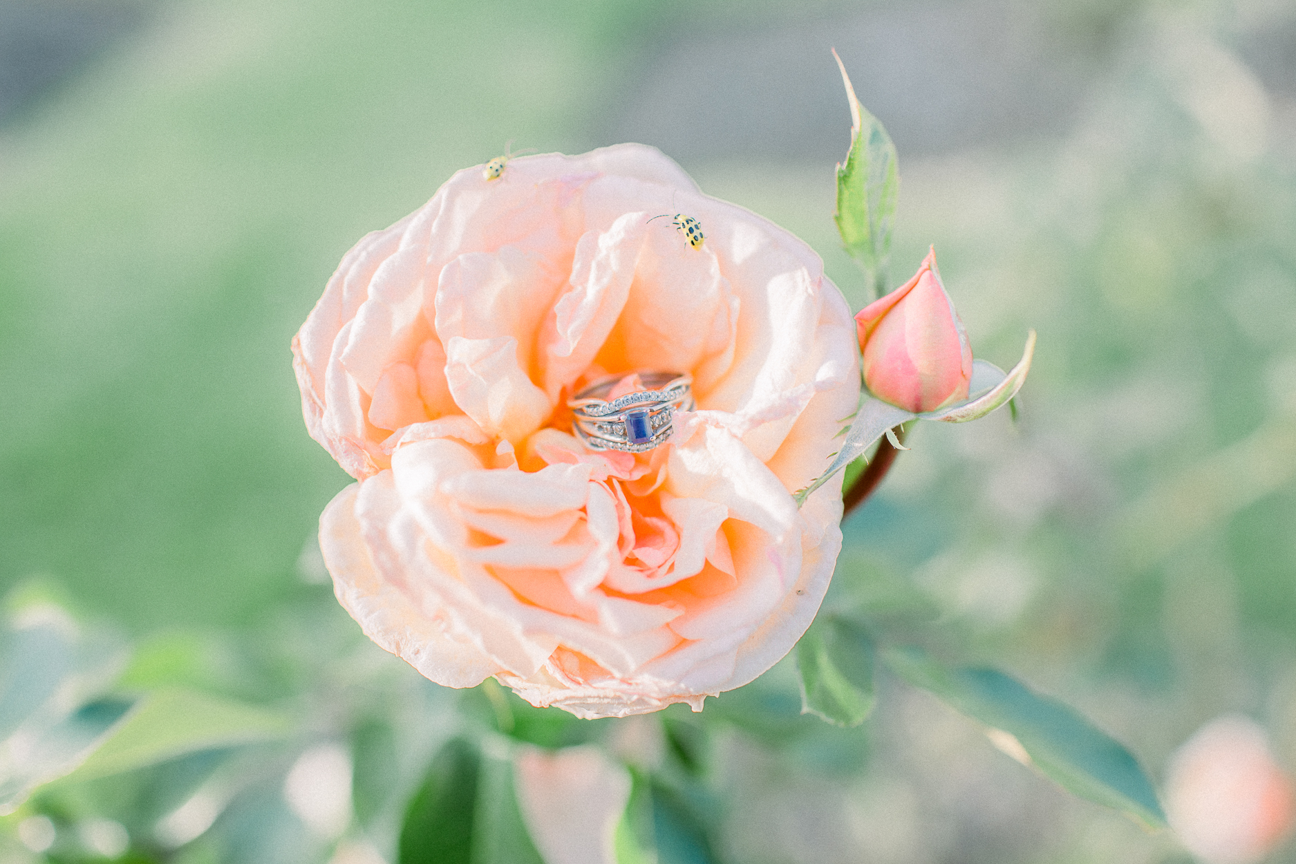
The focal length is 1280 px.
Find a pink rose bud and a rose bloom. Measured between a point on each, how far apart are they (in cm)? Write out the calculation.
Pink rose bud: at (915, 345), depth ~ 19.3 cm
Rose bloom: at (511, 459), depth ~ 20.2 cm
Offset across the image ~ 6.4 cm
Depth offset = 20.2 - 19.3 = 0.9 cm
Total distance = sqrt(offset across the image**2 + depth offset**2) = sqrt(6.4**2 + 0.9**2) = 6.5 cm
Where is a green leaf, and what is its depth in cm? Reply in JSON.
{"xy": [1038, 733], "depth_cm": 24.1}
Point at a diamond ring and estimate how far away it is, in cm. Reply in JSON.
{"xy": [630, 412], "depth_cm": 20.6}
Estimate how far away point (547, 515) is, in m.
0.187
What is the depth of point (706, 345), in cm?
20.6
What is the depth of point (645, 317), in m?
0.210
